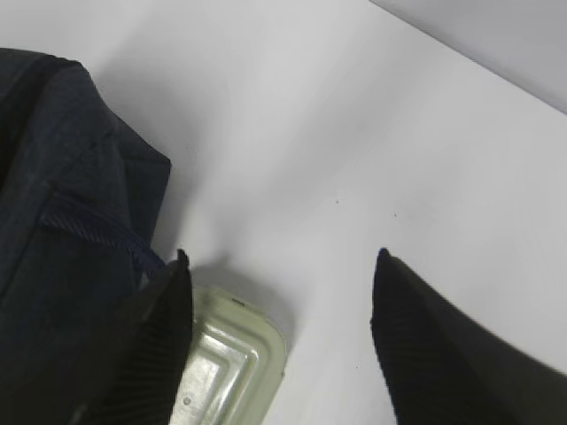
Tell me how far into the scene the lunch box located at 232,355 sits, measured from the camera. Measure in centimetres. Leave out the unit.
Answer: 28.6
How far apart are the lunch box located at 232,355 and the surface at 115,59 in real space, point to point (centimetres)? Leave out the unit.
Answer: 29.3
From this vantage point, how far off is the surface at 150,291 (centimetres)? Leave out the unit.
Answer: 9.8
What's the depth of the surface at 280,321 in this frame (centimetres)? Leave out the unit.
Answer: 34.7
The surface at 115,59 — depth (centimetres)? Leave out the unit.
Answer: 41.3
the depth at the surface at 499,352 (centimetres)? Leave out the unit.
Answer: 7.5
